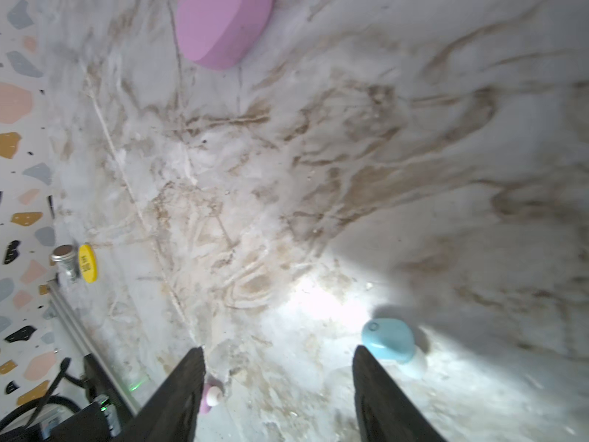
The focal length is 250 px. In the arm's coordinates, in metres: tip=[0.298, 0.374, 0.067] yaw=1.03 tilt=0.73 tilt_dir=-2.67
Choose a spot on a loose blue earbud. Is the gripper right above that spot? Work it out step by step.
Loose blue earbud: at (387, 338)
Going straight down, the gripper lands at: (332, 313)
Offset right in the picture ≈ 0.029 m
Offset up in the picture ≈ 0.000 m
Picture right, in the arm's axes = (cos(yaw), sin(yaw)) = (cos(1.03), sin(1.03)) = (0.515, 0.857)
Picture up, in the arm's axes = (-sin(yaw), cos(yaw)) = (-0.857, 0.515)
Move = offset right × picture right + offset up × picture up = 0.029 × (0.515, 0.857) + 0.000 × (-0.857, 0.515) = (0.015, 0.025) m
Goal = tip + move = (0.298, 0.374) + (0.015, 0.025) = (0.313, 0.399) m
Length of the move = √(0.015² + 0.025²) = 0.029 m
Lined up (within 0.02 m)? 0.029 ≥ 0.02, so no
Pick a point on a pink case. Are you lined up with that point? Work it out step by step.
Pink case: at (222, 31)
Going straight down, the gripper lands at: (332, 313)
Offset right in the picture ≈ -0.048 m
Offset up in the picture ≈ 0.133 m
Picture right, in the arm's axes = (cos(yaw), sin(yaw)) = (cos(1.03), sin(1.03)) = (0.515, 0.857)
Picture up, in the arm's axes = (-sin(yaw), cos(yaw)) = (-0.857, 0.515)
Move = offset right × picture right + offset up × picture up = -0.048 × (0.515, 0.857) + 0.133 × (-0.857, 0.515) = (-0.139, 0.027) m
Goal = tip + move = (0.298, 0.374) + (-0.139, 0.027) = (0.159, 0.401) m
Length of the move = √((-0.139)² + 0.027²) = 0.142 m
Lined up (within 0.02 m)? 0.142 ≥ 0.02, so no
